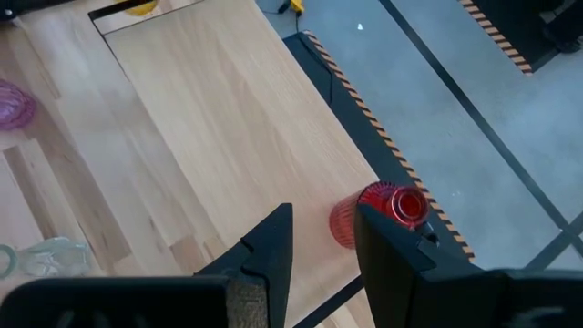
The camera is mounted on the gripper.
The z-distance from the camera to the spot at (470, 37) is 74 inches.
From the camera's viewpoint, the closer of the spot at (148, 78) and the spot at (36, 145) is the spot at (148, 78).
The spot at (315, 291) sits 12 inches from the camera.
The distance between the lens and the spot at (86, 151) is 18 inches.
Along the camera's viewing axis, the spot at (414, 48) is 70 inches out.
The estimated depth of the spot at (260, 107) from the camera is 14 inches.
